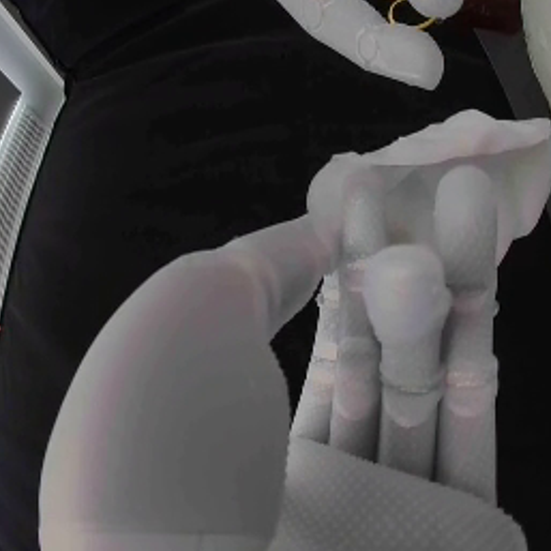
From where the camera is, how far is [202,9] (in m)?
1.02

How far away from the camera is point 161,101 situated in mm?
936

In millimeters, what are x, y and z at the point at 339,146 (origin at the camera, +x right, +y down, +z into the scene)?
(155, -253, 680)

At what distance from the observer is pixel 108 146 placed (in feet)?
3.19

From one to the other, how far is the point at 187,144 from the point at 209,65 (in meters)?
0.28

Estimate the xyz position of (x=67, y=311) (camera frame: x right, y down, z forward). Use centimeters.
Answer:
(-69.2, 8.4, 81.9)

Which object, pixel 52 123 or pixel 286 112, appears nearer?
pixel 286 112

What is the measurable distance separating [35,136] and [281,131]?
1317mm

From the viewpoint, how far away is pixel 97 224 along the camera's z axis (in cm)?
87.1

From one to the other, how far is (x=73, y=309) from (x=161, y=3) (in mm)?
1028

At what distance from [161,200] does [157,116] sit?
0.30m

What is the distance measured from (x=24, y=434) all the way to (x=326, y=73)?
140.9cm

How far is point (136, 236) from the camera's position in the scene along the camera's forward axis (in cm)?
79.9

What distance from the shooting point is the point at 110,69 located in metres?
1.15

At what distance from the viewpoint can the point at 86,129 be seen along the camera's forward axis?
3.499 feet

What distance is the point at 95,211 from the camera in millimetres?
894

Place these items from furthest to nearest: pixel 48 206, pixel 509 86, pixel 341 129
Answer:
pixel 48 206, pixel 341 129, pixel 509 86

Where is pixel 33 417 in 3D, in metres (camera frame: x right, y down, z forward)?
(-0.867, 0.383, 0.768)

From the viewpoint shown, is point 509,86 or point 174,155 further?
point 174,155

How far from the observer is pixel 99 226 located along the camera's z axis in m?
0.87

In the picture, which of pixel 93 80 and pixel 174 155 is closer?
pixel 174 155

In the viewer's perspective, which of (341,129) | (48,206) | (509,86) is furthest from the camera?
(48,206)

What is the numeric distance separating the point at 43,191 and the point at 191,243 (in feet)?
3.06
